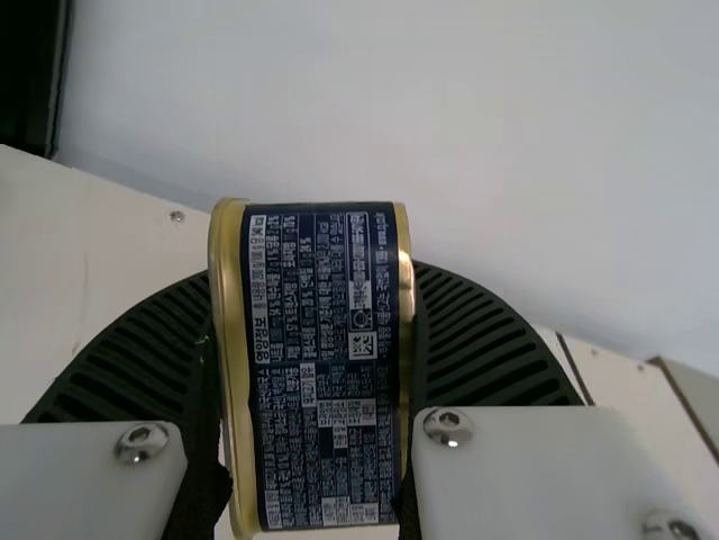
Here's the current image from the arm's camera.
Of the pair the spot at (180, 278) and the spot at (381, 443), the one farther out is the spot at (180, 278).
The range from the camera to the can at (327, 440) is eleven centimetres.
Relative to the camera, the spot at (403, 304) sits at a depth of ten centimetres.
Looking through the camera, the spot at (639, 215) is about fifty-eight centimetres away.
